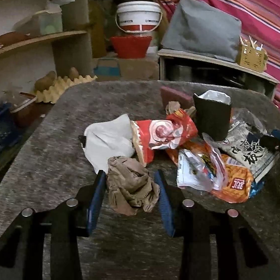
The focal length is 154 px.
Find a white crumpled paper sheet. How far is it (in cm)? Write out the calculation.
Location: (107, 140)
Edge pixels: (84, 153), (132, 138)
Size in pixels = √((132 − 84)² + (153 − 138)²) = 50 px
True size ≈ 7.4 cm
Distance = focal length × true size ÷ size in pixels = 154 × 7.4 ÷ 50 = 22.8 cm
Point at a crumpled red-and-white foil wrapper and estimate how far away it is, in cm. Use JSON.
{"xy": [161, 134], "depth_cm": 19.7}
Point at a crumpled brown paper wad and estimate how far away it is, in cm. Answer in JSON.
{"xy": [132, 187], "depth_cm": 10.2}
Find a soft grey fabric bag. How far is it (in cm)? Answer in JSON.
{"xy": [201, 28], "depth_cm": 63.8}
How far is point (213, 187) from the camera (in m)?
0.166
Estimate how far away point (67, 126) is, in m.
0.291
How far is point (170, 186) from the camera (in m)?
0.094
